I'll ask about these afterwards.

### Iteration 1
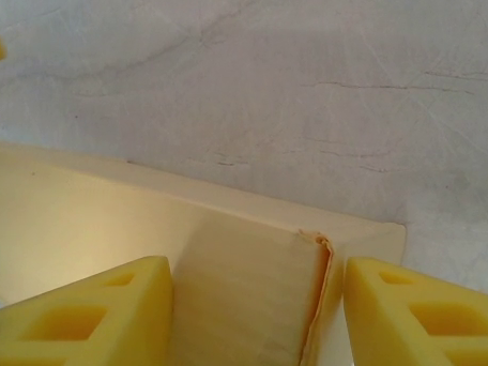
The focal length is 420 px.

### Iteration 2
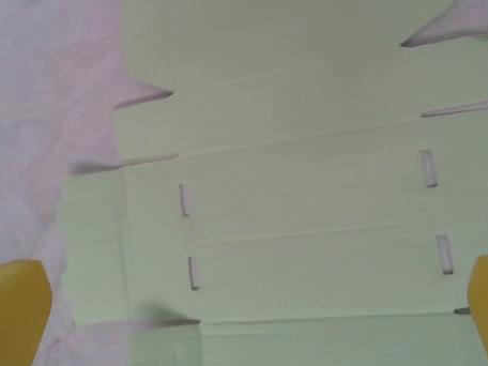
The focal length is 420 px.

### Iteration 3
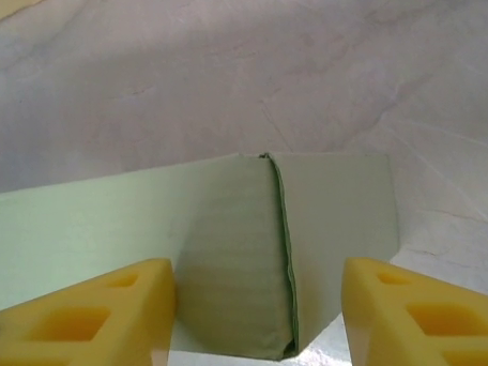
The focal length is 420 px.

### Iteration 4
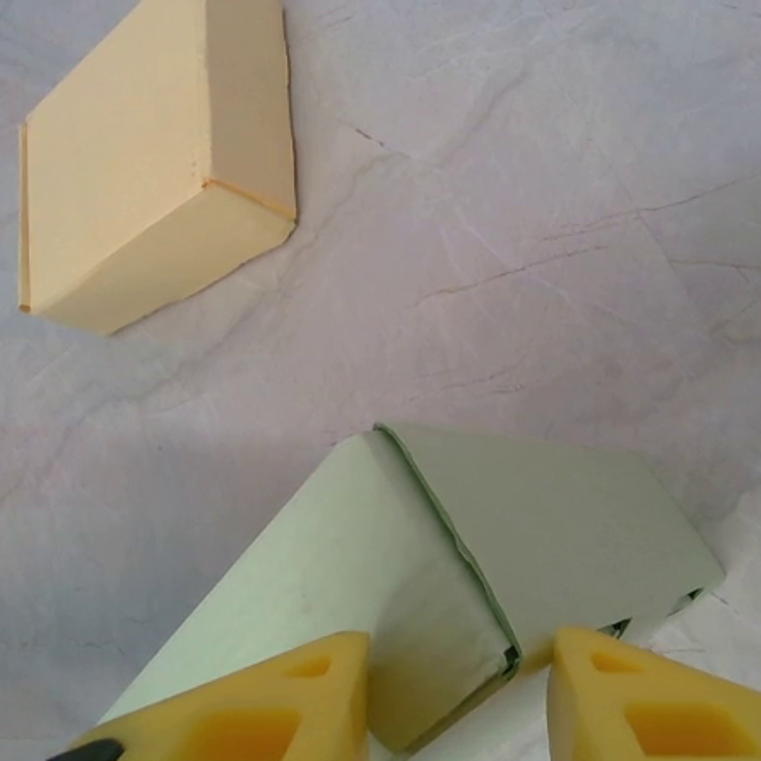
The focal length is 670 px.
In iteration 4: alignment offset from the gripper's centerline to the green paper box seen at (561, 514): right by 1.8 cm, up by 0.6 cm
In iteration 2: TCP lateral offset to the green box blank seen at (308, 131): right by 3.2 cm
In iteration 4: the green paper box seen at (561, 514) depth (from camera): 11.6 cm
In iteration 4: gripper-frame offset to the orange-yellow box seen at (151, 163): left by 11.8 cm, up by 4.5 cm, forward by 20.5 cm
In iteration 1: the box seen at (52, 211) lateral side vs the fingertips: left
